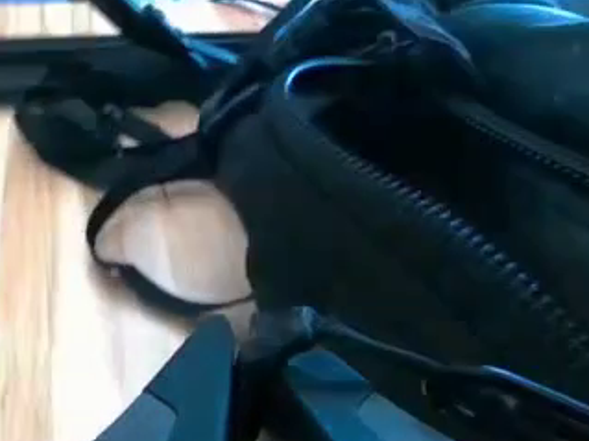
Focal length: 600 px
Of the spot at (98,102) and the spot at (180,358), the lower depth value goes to the spot at (180,358).
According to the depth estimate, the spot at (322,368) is 8.2 cm from the camera.
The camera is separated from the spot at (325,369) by 8.1 cm.
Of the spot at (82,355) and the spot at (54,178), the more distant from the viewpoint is the spot at (54,178).
